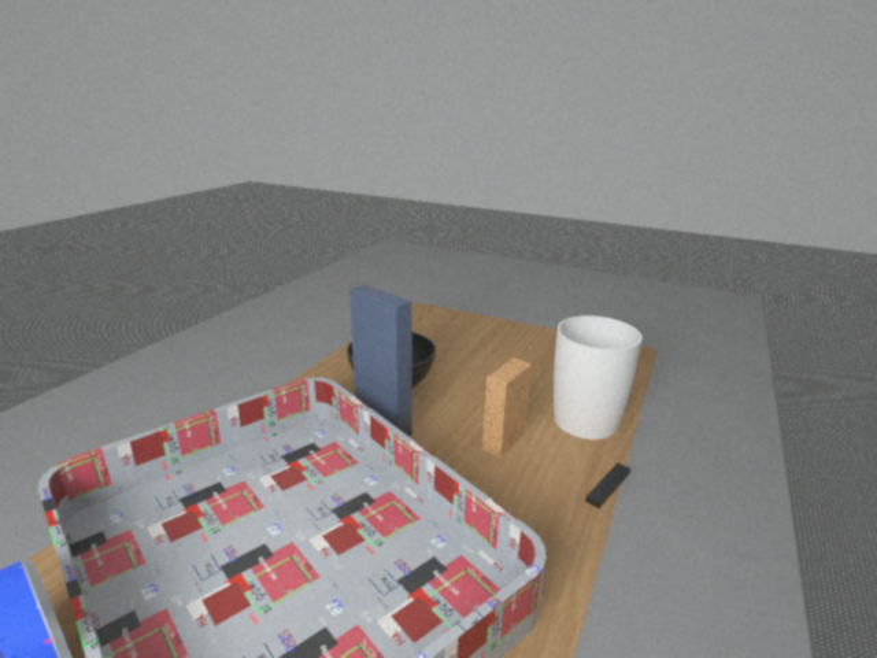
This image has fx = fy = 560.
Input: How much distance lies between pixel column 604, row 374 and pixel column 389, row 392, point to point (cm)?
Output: 20.2 cm
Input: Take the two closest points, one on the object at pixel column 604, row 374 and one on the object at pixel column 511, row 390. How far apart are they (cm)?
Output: 3.3 cm
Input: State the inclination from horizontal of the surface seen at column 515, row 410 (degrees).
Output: 90°
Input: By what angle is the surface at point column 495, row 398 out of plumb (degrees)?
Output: 0°
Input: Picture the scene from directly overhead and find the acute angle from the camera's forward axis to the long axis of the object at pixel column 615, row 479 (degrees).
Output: 41°
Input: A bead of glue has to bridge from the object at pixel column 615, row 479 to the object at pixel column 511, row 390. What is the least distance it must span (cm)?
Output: 8.8 cm
